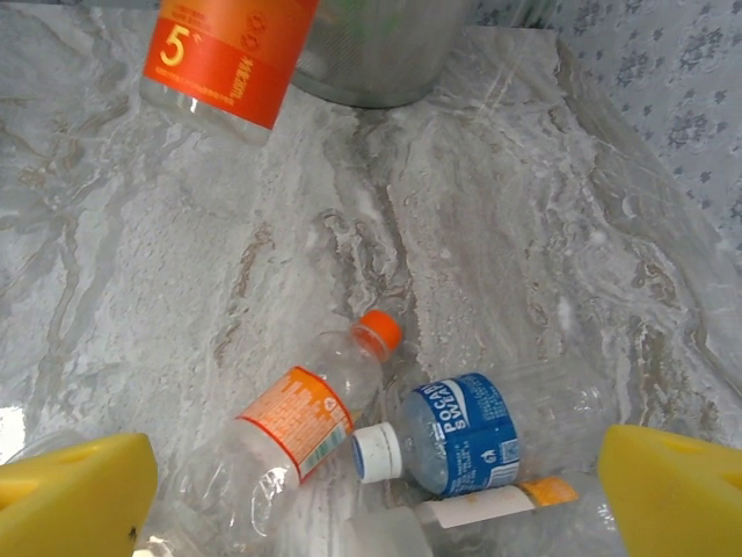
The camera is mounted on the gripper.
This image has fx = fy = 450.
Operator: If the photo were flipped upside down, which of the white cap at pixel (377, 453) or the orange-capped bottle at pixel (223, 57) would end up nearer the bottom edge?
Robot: the orange-capped bottle
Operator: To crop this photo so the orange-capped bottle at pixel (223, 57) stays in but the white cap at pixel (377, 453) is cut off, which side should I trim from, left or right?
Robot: right
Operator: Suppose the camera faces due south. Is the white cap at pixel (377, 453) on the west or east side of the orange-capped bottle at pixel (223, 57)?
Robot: west
